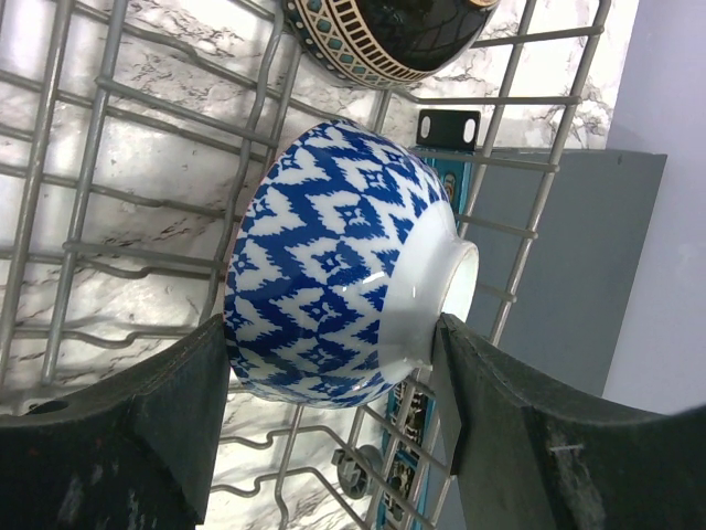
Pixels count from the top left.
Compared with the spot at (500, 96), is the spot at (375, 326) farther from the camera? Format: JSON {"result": false}
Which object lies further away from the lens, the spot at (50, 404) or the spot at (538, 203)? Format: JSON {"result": "spot at (538, 203)"}
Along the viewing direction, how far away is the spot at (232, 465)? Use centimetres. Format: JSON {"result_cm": 24}
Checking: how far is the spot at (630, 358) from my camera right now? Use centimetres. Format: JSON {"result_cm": 46}
